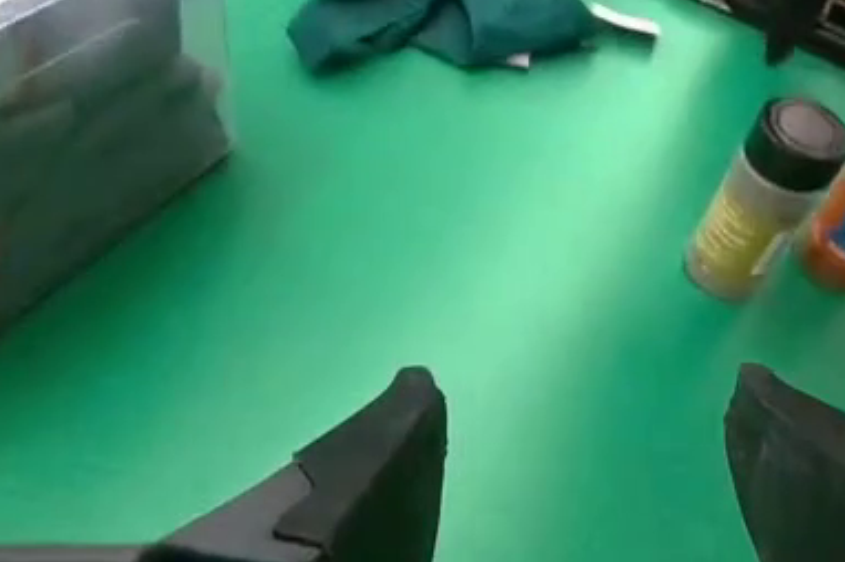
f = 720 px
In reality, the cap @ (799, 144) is 4 cm wide.
